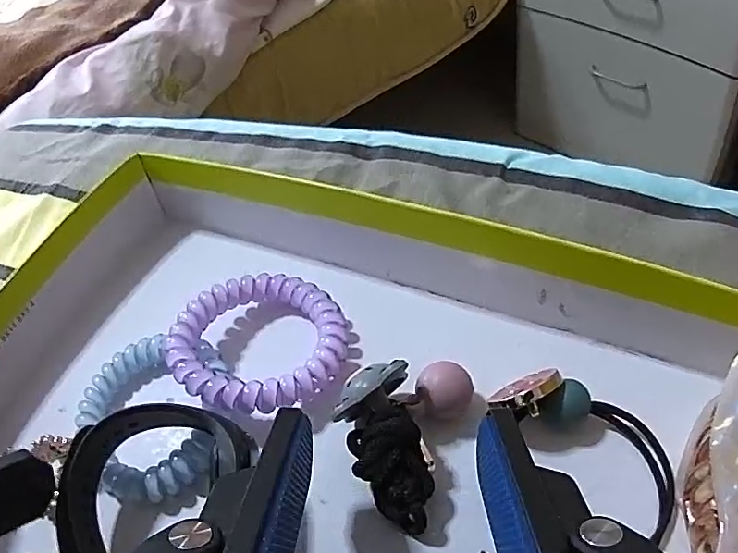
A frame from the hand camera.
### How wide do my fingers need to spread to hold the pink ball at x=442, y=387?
0.015 m

